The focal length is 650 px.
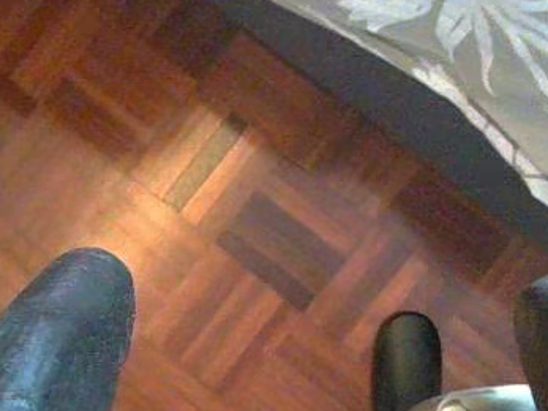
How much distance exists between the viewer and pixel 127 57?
71.8 centimetres

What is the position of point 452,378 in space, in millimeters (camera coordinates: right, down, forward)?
(189, 184, 657)

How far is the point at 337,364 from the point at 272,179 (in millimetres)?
210

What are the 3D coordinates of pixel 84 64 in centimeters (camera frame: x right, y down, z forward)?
(-21.0, -15.4, 72.0)

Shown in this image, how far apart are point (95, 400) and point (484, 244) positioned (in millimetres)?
644

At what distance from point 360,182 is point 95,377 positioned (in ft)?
2.047

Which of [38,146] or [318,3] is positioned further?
[38,146]

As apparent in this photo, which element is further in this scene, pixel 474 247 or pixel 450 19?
pixel 474 247

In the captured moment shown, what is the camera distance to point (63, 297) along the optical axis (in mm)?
80

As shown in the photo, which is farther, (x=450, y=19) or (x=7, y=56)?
(x=7, y=56)

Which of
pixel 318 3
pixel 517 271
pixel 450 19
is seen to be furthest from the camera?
pixel 517 271

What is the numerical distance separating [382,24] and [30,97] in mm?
455

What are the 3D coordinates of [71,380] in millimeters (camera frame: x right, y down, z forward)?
(-22, 19, 69)

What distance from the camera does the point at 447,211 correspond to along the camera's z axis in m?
0.679

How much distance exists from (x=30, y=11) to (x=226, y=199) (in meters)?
0.305

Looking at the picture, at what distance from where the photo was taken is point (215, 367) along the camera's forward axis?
67.1 centimetres

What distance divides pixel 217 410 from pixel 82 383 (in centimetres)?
62.7

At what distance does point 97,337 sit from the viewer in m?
0.079

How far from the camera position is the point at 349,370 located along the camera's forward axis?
2.181 ft

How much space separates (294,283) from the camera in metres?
0.679

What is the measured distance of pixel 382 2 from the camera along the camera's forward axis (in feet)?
1.302

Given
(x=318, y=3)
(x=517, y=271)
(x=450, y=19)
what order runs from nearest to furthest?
(x=450, y=19), (x=318, y=3), (x=517, y=271)

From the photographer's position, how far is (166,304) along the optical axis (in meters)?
0.683
